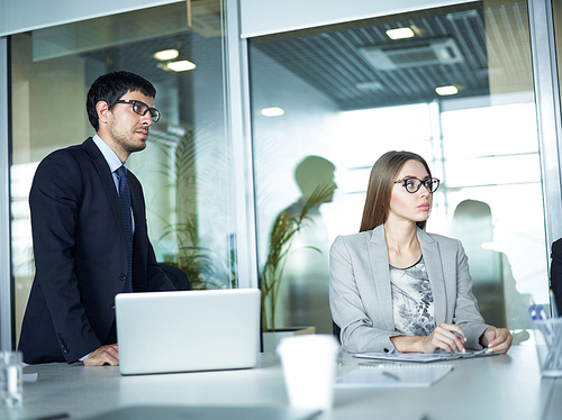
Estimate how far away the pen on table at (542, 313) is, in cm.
159.4
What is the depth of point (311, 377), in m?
1.168
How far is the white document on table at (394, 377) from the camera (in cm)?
149.3
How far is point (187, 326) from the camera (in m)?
1.724
